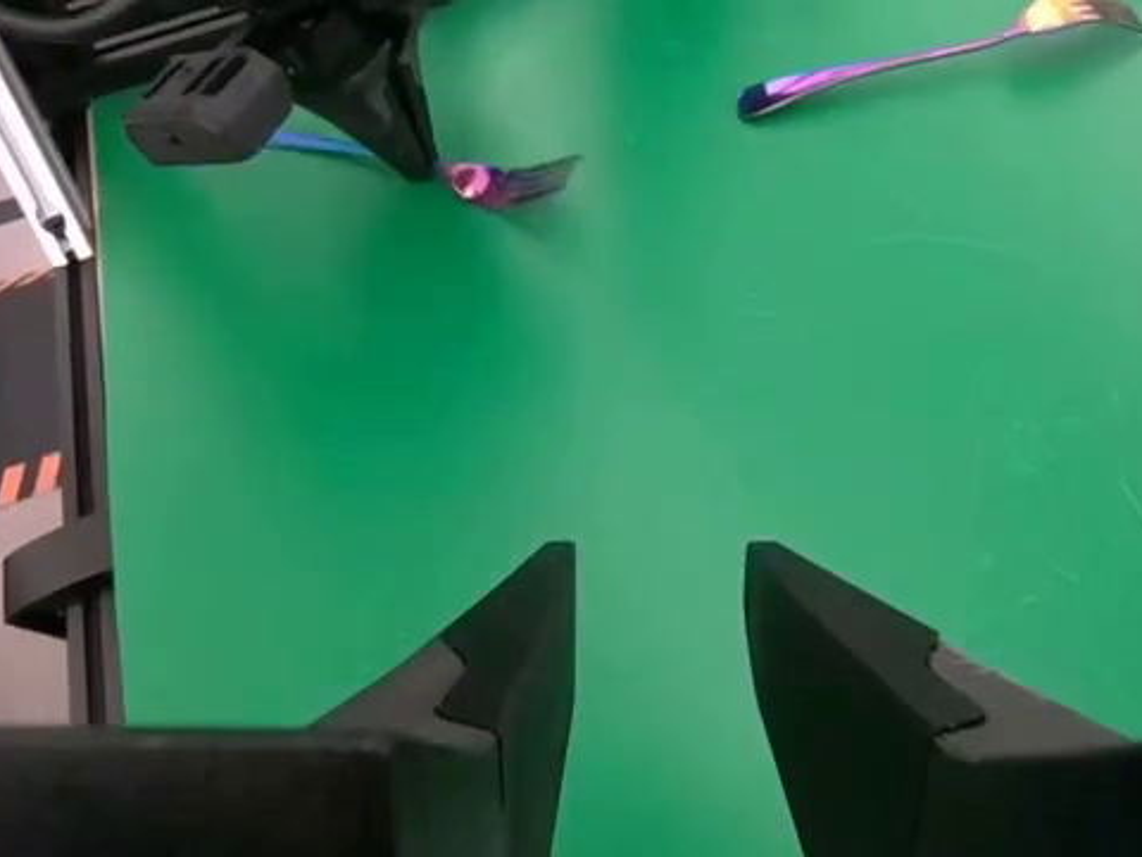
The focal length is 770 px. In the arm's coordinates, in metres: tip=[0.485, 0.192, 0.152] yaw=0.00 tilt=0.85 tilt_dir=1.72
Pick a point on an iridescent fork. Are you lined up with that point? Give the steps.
Iridescent fork: pixel (493, 186)
Spot straight below the gripper: (698, 711)
Offset right in the image ≈ -0.077 m
Offset up in the image ≈ 0.224 m
Image right, in the arm's axes = (cos(yaw), sin(yaw)) = (cos(0.00), sin(0.00)) = (1.000, 0.000)
Image up, in the arm's axes = (-sin(yaw), cos(yaw)) = (0.000, 1.000)
Move = offset right × image right + offset up × image up = -0.077 × (1.000, 0.000) + 0.224 × (0.000, 1.000) = (-0.077, 0.224) m
Target = tip + move = (0.485, 0.192) + (-0.077, 0.224) = (0.408, 0.416) m
Length of the move = √((-0.077)² + 0.224²) = 0.237 m
Lined up (within 0.02 m)? 0.237 ≥ 0.02, so no
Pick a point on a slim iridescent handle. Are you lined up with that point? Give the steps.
Slim iridescent handle: pixel (767, 96)
Spot straight below the gripper: (698, 711)
Offset right in the image ≈ 0.048 m
Offset up in the image ≈ 0.268 m
Image right, in the arm's axes = (cos(yaw), sin(yaw)) = (cos(0.00), sin(0.00)) = (1.000, 0.000)
Image up, in the arm's axes = (-sin(yaw), cos(yaw)) = (0.000, 1.000)
Move = offset right × image right + offset up × image up = 0.048 × (1.000, 0.000) + 0.268 × (0.000, 1.000) = (0.048, 0.268) m
Target = tip + move = (0.485, 0.192) + (0.048, 0.268) = (0.533, 0.460) m
Length of the move = √(0.048² + 0.268²) = 0.272 m
Lined up (within 0.02 m)? 0.272 ≥ 0.02, so no
